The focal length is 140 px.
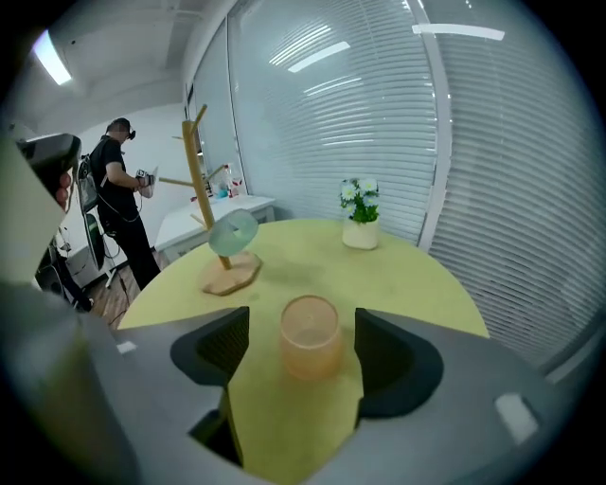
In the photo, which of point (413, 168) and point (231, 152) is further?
point (231, 152)

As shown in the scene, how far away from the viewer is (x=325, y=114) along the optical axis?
42.5cm

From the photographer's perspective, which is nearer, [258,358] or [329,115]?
[258,358]

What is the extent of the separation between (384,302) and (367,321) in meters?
0.197

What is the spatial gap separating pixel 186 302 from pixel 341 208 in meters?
0.590

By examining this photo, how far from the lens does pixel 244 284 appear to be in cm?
28.5

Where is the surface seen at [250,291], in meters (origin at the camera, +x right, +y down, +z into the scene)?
(-0.106, 0.107, 0.275)

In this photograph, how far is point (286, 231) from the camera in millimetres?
505

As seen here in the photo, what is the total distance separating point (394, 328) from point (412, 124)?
49.9 centimetres

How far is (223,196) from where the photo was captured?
1.043 m

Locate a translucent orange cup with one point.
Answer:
(310, 336)

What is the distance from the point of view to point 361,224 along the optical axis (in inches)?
13.16

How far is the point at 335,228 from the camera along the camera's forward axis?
0.489m

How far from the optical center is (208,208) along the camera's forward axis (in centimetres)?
25.4

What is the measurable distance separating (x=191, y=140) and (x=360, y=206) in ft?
1.198

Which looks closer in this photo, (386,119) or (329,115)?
(386,119)

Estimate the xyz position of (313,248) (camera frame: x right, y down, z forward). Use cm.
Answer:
(3.2, 2.6, 39.4)

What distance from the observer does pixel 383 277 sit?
27.3cm
